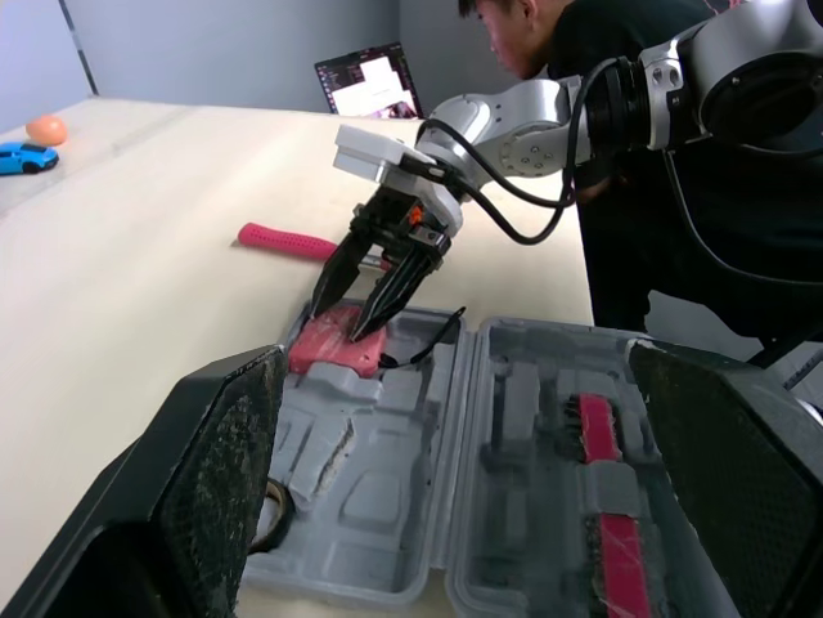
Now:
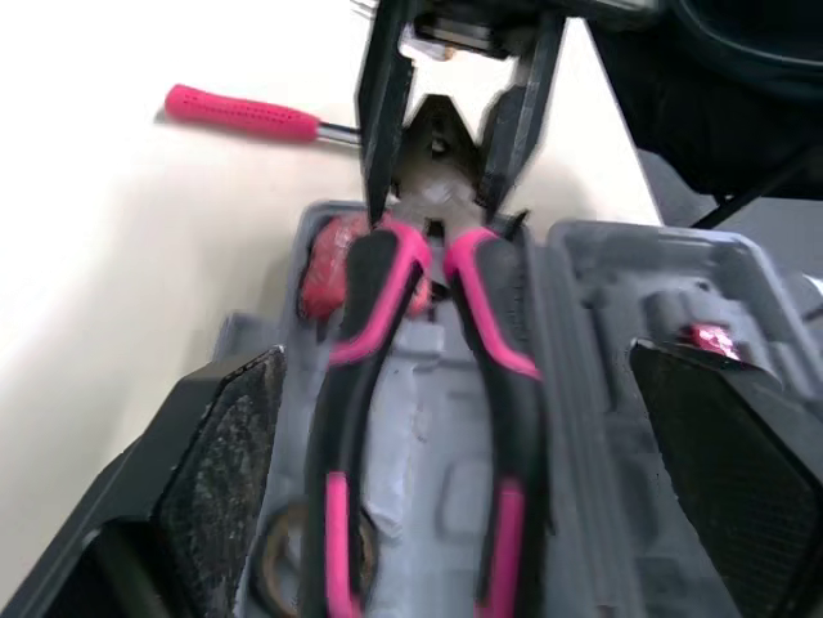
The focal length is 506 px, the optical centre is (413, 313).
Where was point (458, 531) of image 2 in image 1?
[355, 516]
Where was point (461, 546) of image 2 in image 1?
[354, 528]
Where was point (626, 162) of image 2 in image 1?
[573, 281]
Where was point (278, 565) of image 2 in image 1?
hidden
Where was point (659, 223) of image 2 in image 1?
[590, 324]
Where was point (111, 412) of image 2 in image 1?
[151, 419]
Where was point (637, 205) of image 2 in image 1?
[571, 311]
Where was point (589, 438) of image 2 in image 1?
[468, 464]
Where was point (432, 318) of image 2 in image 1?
[379, 379]
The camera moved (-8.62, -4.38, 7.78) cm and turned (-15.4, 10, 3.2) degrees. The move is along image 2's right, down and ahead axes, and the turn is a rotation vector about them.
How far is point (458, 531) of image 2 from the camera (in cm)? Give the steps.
In image 1: (355, 516)
Lens distortion: small
Corrected for the turn = (355, 516) rotated by (15.4, -10, -3.2) degrees = (277, 379)
Disparity in x = 277 - 458 = -181 px
Pixels from centre = 277 - 413 = -136 px
Depth = (focal length · move right - pixels from centre · move ahead) / disparity = (506 · (-8.62) - (-136) · 7.78) / (-181) = (-4361.72 - (-1058.08)) / (-181) = -3303.64 / (-181) = 18.3 cm
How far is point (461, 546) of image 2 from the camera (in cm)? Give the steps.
In image 1: (354, 528)
Lens distortion: small
Corrected for the turn = (354, 528) rotated by (15.4, -10, -3.2) degrees = (277, 390)
Disparity in x = 277 - 461 = -184 px
Pixels from centre = 277 - 413 = -136 px
Depth = (focal length · move right - pixels from centre · move ahead) / disparity = (506 · (-8.62) - (-136) · 7.78) / (-184) = (-4361.72 - (-1058.08)) / (-184) = -3303.64 / (-184) = 18.0 cm
